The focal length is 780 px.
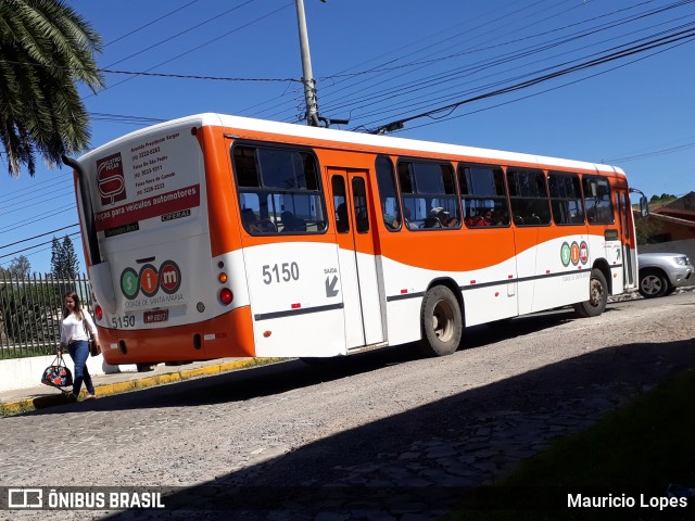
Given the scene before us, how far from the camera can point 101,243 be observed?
33.4 ft

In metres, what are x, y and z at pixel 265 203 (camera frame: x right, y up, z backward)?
(-0.97, 0.67, -9.25)

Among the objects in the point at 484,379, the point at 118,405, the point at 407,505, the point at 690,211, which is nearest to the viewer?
the point at 407,505

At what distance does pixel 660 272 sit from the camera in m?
22.5

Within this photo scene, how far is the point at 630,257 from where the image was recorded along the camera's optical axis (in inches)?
703

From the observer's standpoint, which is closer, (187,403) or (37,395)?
(187,403)

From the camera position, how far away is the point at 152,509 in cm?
487

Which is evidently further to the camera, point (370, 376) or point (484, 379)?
point (370, 376)

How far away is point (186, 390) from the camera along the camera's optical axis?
11.5 metres

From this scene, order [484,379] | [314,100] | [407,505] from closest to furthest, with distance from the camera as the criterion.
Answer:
[407,505] → [484,379] → [314,100]

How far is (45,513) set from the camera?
5.10m

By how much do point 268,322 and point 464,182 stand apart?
5.00 meters

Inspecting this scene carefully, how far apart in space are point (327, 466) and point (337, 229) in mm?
5003

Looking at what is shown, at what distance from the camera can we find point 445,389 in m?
8.21

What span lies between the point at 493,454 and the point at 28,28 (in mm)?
16098

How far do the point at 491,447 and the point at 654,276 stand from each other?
1897cm

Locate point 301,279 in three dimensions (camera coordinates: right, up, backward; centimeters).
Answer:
(-56, -23, -948)

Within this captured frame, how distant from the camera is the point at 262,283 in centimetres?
900

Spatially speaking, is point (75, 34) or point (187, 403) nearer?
point (187, 403)

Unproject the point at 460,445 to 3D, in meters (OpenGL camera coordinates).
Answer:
(0.82, -1.34, -5.68)

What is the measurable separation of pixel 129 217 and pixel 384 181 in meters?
3.55

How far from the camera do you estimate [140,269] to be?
32.0 ft

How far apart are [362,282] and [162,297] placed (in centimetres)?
261
